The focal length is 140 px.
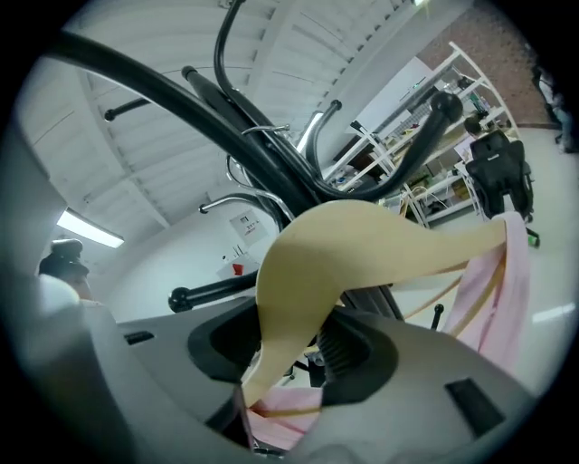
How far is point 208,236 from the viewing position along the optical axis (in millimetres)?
2131

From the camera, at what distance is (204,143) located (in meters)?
1.35

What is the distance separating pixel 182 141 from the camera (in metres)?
1.10

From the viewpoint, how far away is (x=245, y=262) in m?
1.76

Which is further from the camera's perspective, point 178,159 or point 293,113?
point 293,113

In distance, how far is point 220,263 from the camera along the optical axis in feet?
6.84

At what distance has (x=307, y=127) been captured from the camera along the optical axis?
1728 mm

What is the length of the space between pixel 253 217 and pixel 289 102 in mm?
1901

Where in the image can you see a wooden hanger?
[336,255]

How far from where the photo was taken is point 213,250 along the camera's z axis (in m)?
2.10

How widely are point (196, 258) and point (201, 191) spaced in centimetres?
115.6

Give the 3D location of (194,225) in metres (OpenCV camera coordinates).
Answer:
(-1.693, -0.069, 2.095)

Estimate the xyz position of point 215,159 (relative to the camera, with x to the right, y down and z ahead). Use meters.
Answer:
(-1.102, -1.014, 1.730)

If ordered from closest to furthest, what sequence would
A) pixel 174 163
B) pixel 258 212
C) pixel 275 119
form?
pixel 174 163 < pixel 275 119 < pixel 258 212

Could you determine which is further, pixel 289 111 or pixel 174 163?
pixel 289 111

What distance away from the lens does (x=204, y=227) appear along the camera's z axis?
215.4 centimetres

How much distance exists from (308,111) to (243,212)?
2.13 meters

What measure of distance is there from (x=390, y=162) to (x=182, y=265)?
3.58m
